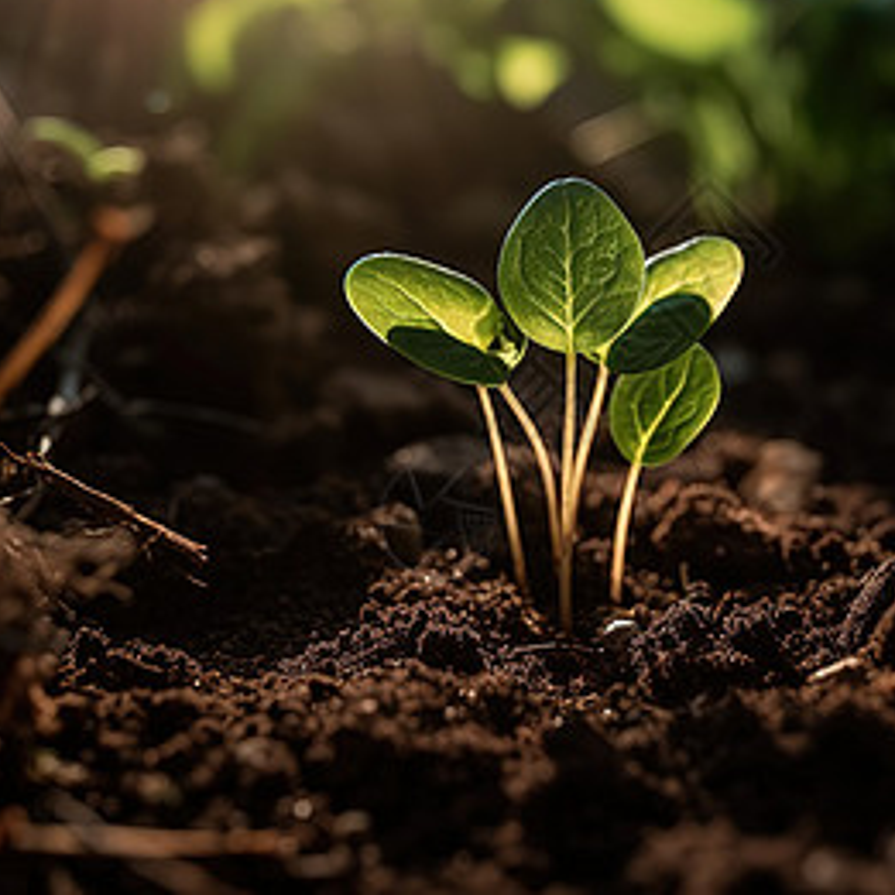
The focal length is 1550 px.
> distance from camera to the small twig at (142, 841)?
19.0 cm
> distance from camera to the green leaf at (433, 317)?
23.1 cm
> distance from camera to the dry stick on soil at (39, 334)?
20.3 cm
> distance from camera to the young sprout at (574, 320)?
23.1 cm
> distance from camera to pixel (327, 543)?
27.5 cm
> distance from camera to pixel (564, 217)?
22.3 cm
